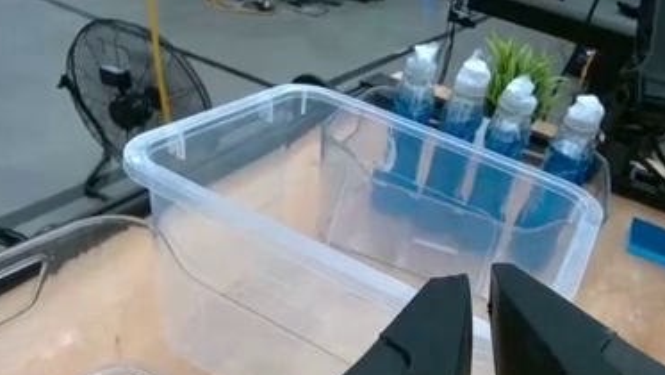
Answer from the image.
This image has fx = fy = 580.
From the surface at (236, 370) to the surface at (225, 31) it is 360.2 centimetres.
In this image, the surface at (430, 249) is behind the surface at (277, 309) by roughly 15.9 centimetres.
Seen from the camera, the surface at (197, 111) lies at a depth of 183.6 centimetres.
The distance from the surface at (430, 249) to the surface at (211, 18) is 373.3 centimetres.
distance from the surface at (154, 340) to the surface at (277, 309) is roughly 13.4 centimetres
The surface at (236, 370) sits 37.7 centimetres from the camera.
